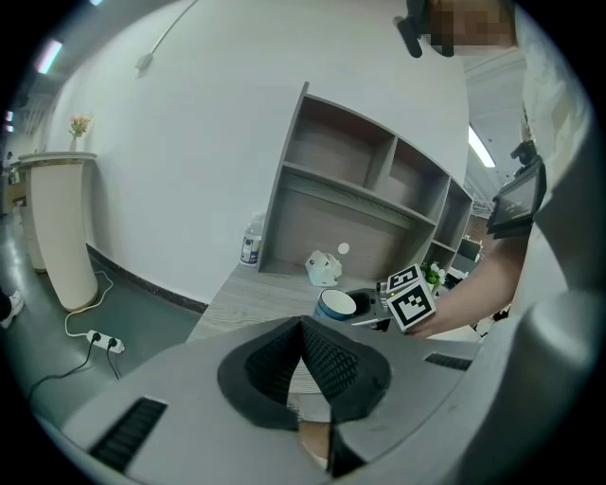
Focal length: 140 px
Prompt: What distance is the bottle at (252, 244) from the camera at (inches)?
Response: Around 17.1 inches.

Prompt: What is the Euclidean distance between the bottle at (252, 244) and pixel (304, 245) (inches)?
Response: Close to 8.7 inches.

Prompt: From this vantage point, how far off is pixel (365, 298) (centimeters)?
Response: Close to 28.1 centimeters.

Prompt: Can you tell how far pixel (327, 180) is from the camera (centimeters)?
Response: Approximately 41.2 centimeters.

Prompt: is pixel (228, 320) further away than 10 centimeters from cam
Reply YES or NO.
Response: YES

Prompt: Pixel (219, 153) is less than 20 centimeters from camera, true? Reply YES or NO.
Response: NO

